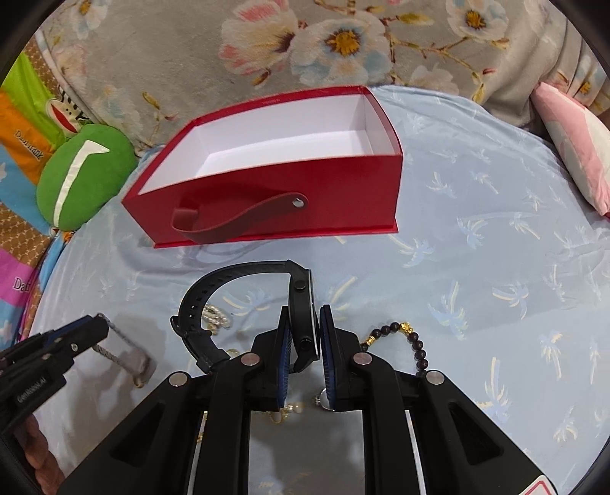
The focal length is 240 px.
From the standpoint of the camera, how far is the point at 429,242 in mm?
223

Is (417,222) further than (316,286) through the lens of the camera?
Yes

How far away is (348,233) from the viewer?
24.8 centimetres

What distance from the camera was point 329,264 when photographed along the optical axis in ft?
0.750

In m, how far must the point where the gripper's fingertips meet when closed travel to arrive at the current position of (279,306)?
0.085

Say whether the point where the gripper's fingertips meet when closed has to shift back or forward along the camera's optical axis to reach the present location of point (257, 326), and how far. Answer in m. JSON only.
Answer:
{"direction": "forward", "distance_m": 0.072}

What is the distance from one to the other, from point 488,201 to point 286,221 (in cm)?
27.0

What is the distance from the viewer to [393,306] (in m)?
0.190

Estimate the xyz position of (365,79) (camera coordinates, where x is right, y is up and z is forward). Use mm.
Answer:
(132, 398, 409)

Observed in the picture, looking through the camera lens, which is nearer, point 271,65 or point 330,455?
point 330,455

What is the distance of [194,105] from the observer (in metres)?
0.451

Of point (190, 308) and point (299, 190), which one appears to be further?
point (299, 190)

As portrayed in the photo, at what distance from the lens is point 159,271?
265 mm

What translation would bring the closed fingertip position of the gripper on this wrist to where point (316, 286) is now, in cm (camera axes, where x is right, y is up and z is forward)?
(0.8, 0.8, 8.7)

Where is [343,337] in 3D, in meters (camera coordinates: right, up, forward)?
(0.014, -0.032, 0.088)

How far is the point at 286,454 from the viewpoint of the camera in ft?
0.425

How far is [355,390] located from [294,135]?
42.8 centimetres

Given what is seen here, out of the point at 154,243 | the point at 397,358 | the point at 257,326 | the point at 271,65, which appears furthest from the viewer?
the point at 271,65

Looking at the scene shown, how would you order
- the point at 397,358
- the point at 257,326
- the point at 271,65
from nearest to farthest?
the point at 397,358 → the point at 257,326 → the point at 271,65

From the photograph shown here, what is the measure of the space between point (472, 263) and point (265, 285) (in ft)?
0.695

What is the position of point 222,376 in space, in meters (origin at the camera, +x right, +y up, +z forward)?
(-0.026, -0.038, 0.064)

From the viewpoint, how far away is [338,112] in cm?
35.3

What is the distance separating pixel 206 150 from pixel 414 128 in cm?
40.7

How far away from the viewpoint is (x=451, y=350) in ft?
0.508

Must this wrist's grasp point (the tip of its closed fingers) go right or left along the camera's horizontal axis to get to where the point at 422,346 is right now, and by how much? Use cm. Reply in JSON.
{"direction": "right", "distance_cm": 9.0}

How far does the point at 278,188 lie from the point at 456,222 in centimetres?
20.1

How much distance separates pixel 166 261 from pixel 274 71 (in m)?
0.443
